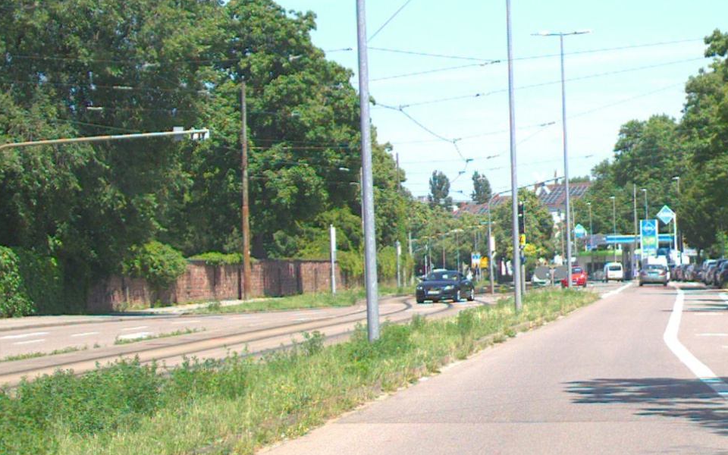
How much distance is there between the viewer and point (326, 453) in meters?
19.7

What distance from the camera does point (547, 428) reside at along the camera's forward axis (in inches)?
874

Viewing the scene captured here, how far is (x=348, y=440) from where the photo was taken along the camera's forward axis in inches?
838

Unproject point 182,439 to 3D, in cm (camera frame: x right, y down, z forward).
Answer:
(-131, 152, 1888)

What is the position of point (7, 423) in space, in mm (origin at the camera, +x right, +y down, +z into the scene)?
(-2413, 1321, 17752)

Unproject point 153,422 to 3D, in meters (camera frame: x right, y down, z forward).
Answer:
(-1.66, 1.53, 20.56)

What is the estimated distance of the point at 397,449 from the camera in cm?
2017

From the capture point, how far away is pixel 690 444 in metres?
20.4

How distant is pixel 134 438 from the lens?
751 inches

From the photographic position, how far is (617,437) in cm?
2114

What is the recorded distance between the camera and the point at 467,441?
68.5 feet

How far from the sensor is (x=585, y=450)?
19579 millimetres
